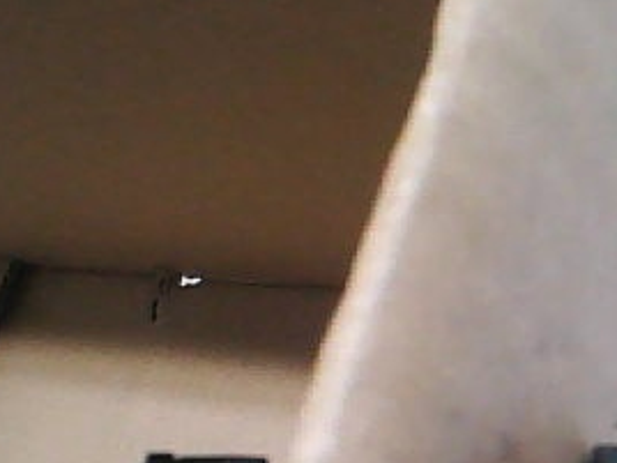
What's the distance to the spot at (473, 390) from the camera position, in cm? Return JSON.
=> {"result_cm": 9.7}
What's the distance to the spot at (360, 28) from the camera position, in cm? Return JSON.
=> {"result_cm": 26.2}
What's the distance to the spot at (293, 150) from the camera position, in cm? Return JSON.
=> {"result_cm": 31.7}
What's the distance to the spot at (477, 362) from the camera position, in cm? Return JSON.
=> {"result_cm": 9.7}
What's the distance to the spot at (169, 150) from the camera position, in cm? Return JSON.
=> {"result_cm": 33.2}
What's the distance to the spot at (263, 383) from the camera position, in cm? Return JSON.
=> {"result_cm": 38.0}
